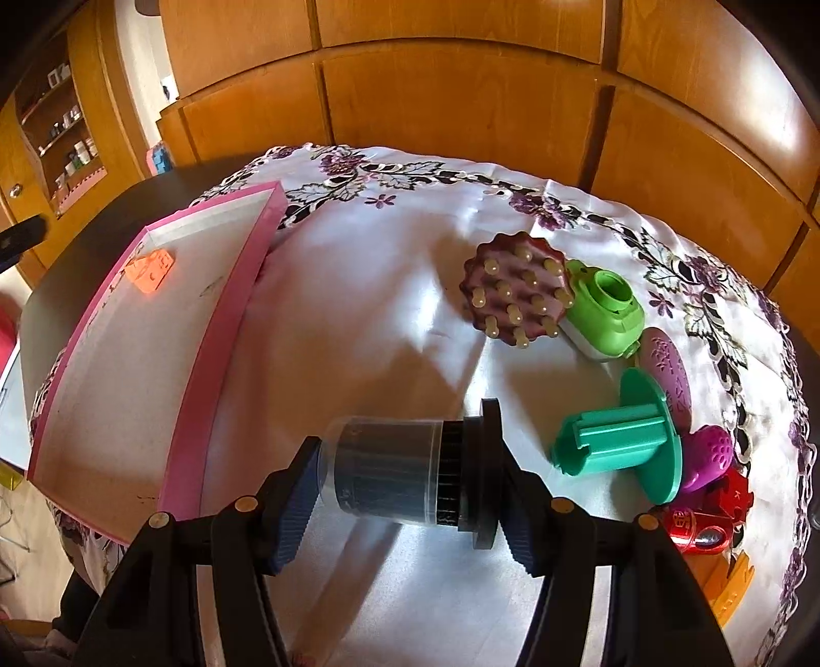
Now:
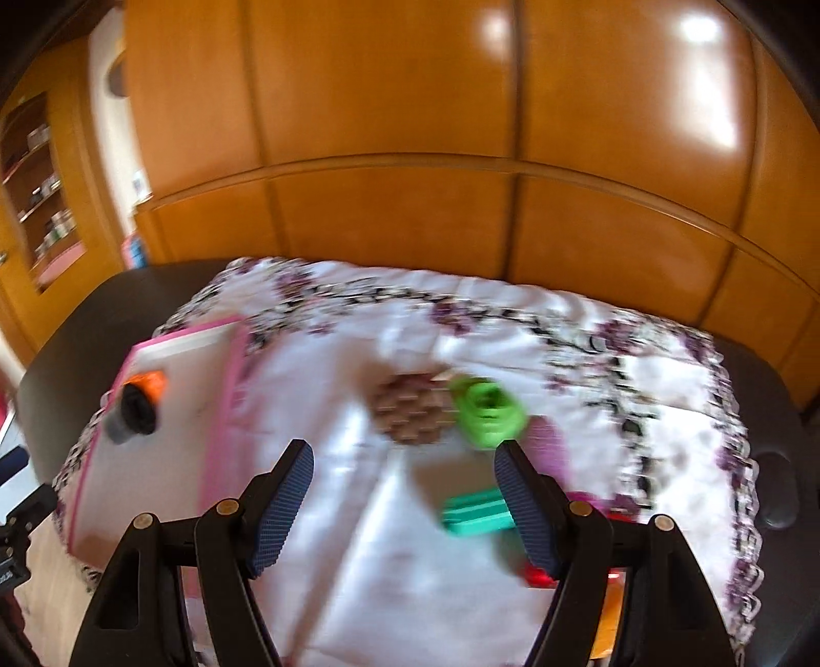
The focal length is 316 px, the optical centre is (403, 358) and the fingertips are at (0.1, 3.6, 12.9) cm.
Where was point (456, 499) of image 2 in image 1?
[588, 415]
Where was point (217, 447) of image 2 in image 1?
[229, 323]
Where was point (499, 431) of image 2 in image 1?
[625, 333]
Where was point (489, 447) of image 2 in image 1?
[610, 354]
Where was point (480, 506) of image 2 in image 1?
[621, 427]
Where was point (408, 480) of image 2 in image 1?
[501, 387]
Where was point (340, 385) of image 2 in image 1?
[406, 258]
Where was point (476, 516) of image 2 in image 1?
[616, 441]
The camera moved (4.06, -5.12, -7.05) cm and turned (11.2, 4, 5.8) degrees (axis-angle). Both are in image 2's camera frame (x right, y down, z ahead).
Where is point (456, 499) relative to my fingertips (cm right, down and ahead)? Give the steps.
Match in image 1: (588, 415)
Lens distortion: too large to triangulate
Estimated depth: about 18.6 cm
Right of the camera: about 3.4 cm
Down from the camera: about 9.0 cm
Offset = (right, down, depth) - fingertips = (3.4, 9.0, 18.6) - (0.1, 3.6, 12.9) = (3.3, 5.4, 5.7) cm
Would closing now pinch that exact spot? no
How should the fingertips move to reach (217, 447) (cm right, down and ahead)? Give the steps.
Match in image 1: (229, 323)
Lens distortion: too large to triangulate
Estimated depth: about 21.4 cm
Right of the camera: about -14.9 cm
Down from the camera: about 7.1 cm
Offset = (right, down, depth) - fingertips = (-14.9, 7.1, 21.4) - (0.1, 3.6, 12.9) = (-15.0, 3.5, 8.5) cm
Would closing now pinch that exact spot? no
